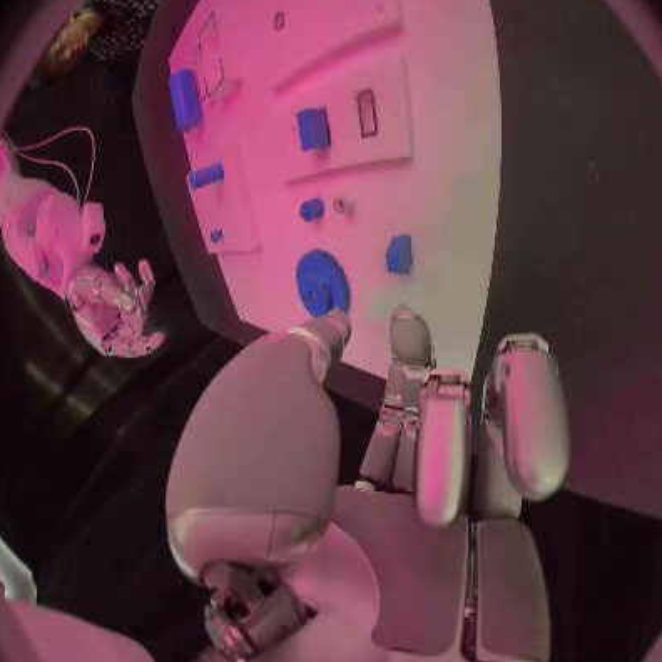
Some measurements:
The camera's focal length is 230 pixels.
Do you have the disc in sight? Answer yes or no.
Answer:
yes
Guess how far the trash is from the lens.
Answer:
no trash in this image
